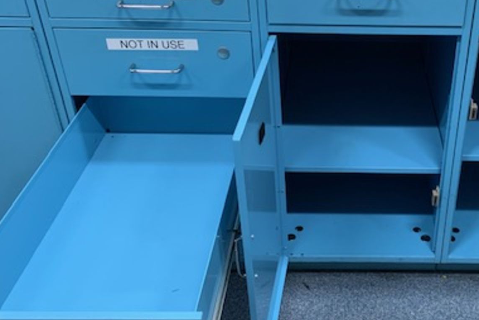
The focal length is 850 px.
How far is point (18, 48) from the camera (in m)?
1.634
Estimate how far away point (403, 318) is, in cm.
188.9
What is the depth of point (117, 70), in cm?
167.2
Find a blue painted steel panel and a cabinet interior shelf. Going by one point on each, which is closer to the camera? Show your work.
Blue painted steel panel: at (262, 208), depth: about 156.2 cm
Cabinet interior shelf: at (364, 102), depth: about 202.1 cm
Compare the depths: 156.2 < 202.1
Answer: blue painted steel panel
